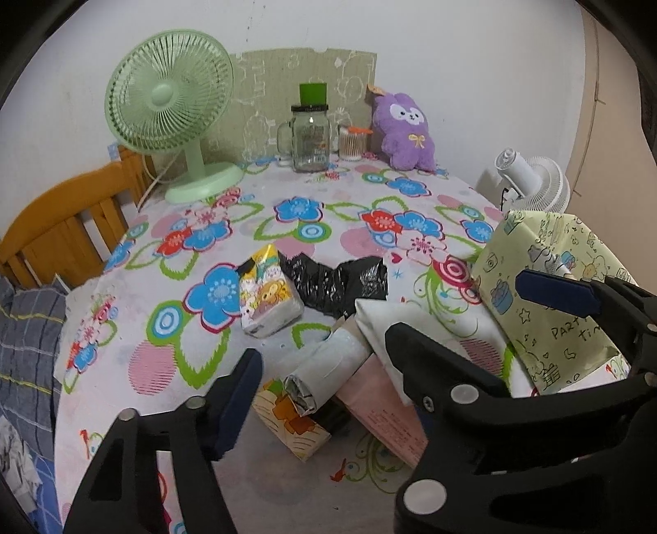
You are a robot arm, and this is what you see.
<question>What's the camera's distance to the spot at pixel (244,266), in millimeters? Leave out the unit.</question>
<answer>230</answer>
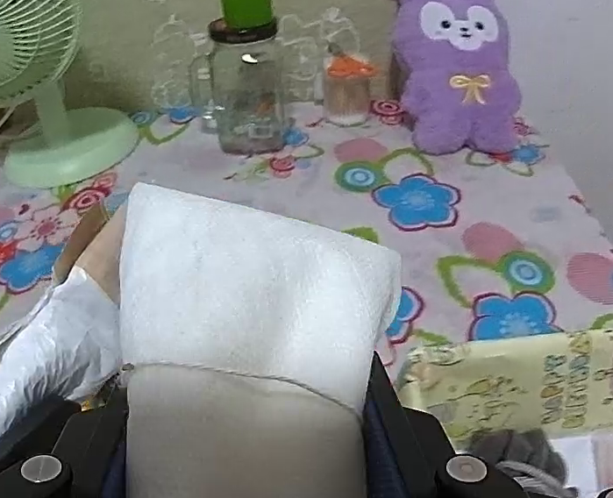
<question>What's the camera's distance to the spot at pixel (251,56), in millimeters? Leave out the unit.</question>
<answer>511</answer>
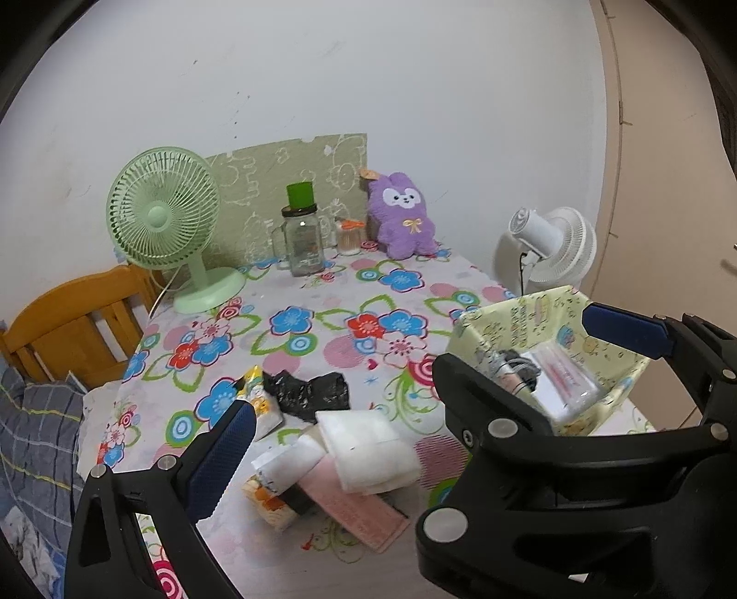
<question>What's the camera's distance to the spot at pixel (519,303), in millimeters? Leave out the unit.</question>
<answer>281</answer>
